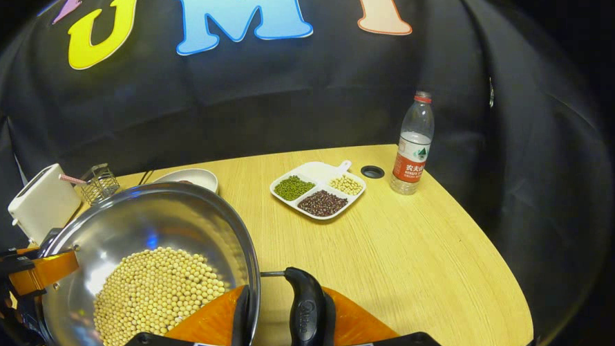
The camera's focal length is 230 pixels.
Does the spot at x=384, y=75 sit beyond the 10 inches mark from the camera? (Y/N)
Y
So how far away from us is the spot at x=349, y=304 in this picture?
3.9 inches from the camera.
Is the spot at x=372, y=93 or is the spot at x=188, y=275 the farther one from the camera?
The spot at x=372, y=93, it's more distant.
how far is the divided dish at x=318, y=187 from the spot at x=372, y=93 in real life
Looks like 15.5 inches.
Which one is more distant from the lens: the spot at x=160, y=189 or the small black cap at x=371, y=172?
The small black cap at x=371, y=172 is farther.
The divided dish at x=318, y=187 is how far from the camera?
Looks like 17.5 inches.
